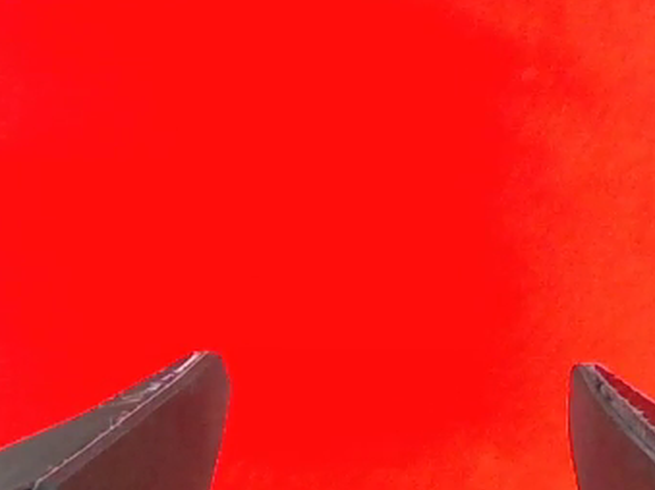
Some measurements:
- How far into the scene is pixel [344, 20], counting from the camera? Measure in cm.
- 23.2cm or so.
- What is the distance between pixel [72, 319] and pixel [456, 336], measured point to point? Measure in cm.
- Looks like 12.3cm.
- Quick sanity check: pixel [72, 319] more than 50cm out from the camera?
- No
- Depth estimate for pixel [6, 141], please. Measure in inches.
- Its depth is about 8.8in.
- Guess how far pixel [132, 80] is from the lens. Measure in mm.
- Roughly 225mm from the viewpoint.
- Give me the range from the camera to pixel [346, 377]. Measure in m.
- It's about 0.253m away.
